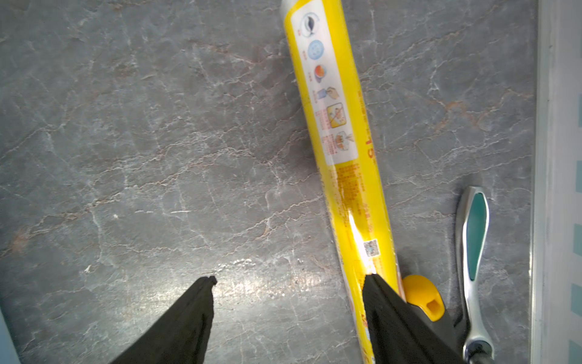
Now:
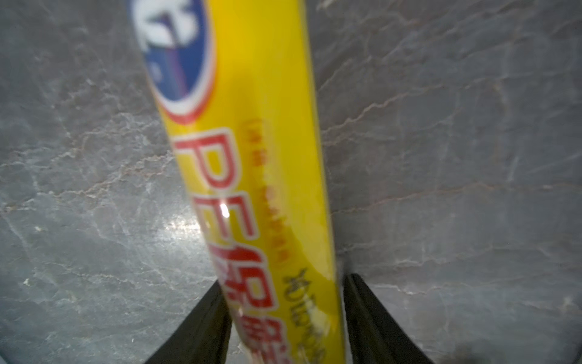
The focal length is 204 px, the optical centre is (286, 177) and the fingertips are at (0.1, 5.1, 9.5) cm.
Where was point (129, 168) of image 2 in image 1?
[193, 163]
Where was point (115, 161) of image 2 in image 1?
[185, 159]
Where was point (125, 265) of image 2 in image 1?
[177, 235]
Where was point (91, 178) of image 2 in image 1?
[167, 172]
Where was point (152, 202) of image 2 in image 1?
[204, 183]
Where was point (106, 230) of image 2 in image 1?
[169, 208]
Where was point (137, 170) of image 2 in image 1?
[198, 164]
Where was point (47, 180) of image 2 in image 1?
[135, 178]
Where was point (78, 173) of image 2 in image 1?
[159, 170]
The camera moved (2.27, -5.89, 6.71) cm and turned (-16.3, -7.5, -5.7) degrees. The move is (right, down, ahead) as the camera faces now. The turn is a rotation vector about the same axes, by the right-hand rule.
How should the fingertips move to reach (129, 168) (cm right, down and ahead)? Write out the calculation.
Same point in image 1: (193, 163)
Lens distortion: small
With the camera's turn undone = (193, 163) rotated by (16.3, 7.5, 5.7) degrees = (223, 96)
Disparity in x = 223 - 129 = 94 px
Pixels from centre = 223 - 286 = -63 px
Depth = (focal length * move right - pixels from centre * move ahead) / disparity = (204 * 2.27 - (-63) * 6.71) / 94 = (463.08 - (-422.73)) / 94 = 885.81 / 94 = 9.4 cm
Right of the camera = (x - centre x) * depth / focal length = (129 - 286) * 9.4 / 204 = -7.2 cm
Down from the camera = (y - centre y) * depth / focal length = (168 - 177) * 9.4 / 204 = -0.4 cm
From the fingertips = (right, down, depth) - fingertips = (-7.2, -0.4, 9.4) - (0.1, 5.1, 9.5) = (-7.3, -5.5, -0.1) cm
Is that point where the fingertips would close? no
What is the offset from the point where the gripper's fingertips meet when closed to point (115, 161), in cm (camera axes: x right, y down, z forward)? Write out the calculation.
Same point in image 1: (185, 159)
Lens distortion: small
With the camera's turn undone = (185, 159) rotated by (16.3, 7.5, 5.7) degrees = (216, 91)
Disparity in x = 216 - 115 = 101 px
Pixels from centre = 216 - 286 = -70 px
Depth = (focal length * move right - pixels from centre * move ahead) / disparity = (204 * 2.27 - (-70) * 6.71) / 101 = (463.08 - (-469.7)) / 101 = 932.78 / 101 = 9.2 cm
Right of the camera = (x - centre x) * depth / focal length = (115 - 286) * 9.2 / 204 = -7.7 cm
Down from the camera = (y - centre y) * depth / focal length = (161 - 177) * 9.2 / 204 = -0.7 cm
From the fingertips = (right, down, depth) - fingertips = (-7.7, -0.7, 9.2) - (0.1, 5.1, 9.5) = (-7.8, -5.8, -0.3) cm
Is that point where the fingertips would close? no
